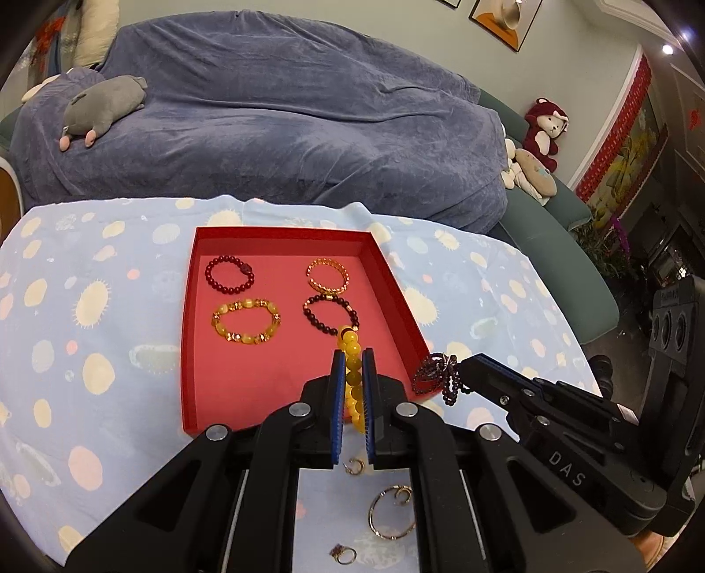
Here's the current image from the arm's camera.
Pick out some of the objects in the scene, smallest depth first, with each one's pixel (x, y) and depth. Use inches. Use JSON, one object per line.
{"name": "red tray", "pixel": [236, 385], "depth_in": 9.2}
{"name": "gold bracelet", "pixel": [245, 339], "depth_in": 10.4}
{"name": "sofa", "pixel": [543, 234], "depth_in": 41.0}
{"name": "red teddy bear", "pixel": [547, 121], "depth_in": 56.0}

